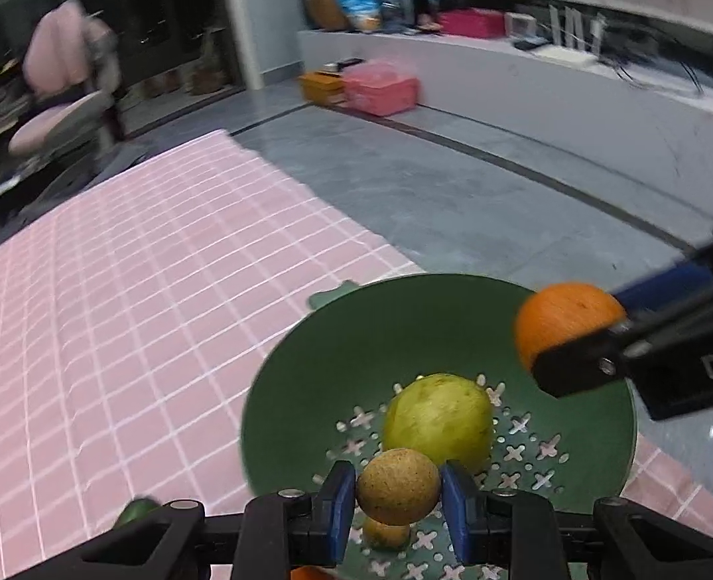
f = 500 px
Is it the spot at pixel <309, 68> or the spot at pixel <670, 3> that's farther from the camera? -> The spot at pixel <309, 68>
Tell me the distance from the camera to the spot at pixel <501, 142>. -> Approx. 64.5 inches
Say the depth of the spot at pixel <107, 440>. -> Approx. 13.9 inches
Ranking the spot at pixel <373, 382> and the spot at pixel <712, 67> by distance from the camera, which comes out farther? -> The spot at pixel <712, 67>
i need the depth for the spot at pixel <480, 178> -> Approx. 56.9 inches
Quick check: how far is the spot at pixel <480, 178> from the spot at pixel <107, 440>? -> Approx. 51.8 inches
